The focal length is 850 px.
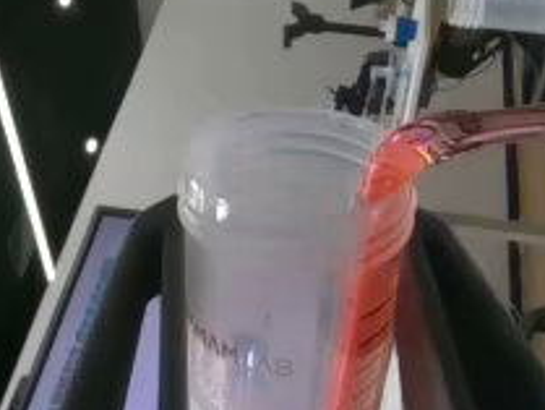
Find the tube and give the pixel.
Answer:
[285,385]

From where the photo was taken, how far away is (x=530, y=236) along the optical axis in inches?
124.29

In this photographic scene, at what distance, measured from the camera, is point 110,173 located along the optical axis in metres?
4.095

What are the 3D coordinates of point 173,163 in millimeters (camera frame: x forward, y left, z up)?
(4127, 490, 200)

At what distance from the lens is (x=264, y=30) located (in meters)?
4.723

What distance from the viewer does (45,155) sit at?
597.8cm

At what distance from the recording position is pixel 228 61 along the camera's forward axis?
4.563 metres

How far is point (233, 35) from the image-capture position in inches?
185.01

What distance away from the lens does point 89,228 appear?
3546mm

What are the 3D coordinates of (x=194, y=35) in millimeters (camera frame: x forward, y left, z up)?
(4711, 440, 930)

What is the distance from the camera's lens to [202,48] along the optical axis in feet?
15.242
